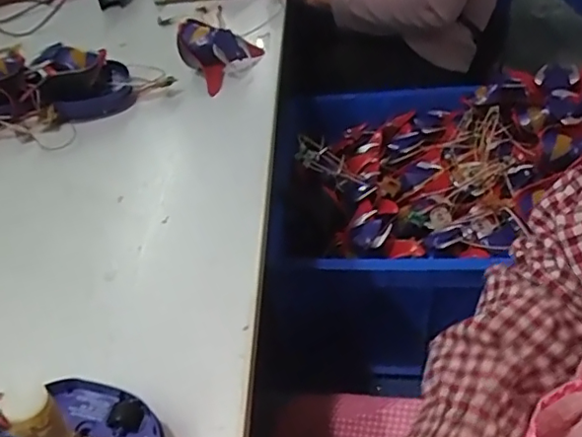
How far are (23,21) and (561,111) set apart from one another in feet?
2.839

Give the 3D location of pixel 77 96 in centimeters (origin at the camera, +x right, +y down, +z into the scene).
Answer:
(-25.6, -14.6, 66.3)

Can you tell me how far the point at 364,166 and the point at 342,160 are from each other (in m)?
0.034

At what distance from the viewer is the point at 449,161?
82.6cm

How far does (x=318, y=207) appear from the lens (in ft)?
2.657

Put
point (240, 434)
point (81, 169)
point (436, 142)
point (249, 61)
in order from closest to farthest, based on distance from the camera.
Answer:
point (240, 434)
point (81, 169)
point (249, 61)
point (436, 142)

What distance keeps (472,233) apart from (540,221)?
0.324 m

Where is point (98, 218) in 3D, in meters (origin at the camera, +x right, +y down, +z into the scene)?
(-0.183, 0.000, 0.524)

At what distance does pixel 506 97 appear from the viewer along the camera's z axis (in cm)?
85.0

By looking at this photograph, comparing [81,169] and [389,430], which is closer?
[389,430]

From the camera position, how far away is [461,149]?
838 mm

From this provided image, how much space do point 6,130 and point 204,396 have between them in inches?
17.29

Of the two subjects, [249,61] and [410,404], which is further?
[249,61]

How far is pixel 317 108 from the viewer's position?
936mm

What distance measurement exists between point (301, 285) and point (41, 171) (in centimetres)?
35.3

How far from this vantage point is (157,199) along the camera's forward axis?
1.761 feet

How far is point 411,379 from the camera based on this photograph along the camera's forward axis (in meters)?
0.785

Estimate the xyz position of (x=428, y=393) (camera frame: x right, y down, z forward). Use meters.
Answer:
(0.083, 0.106, 0.342)

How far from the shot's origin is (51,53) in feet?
2.092

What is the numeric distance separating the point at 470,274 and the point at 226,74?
0.387 meters

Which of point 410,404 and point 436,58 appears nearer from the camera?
point 410,404

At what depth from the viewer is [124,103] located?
674 mm

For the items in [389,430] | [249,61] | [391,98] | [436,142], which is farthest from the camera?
[391,98]
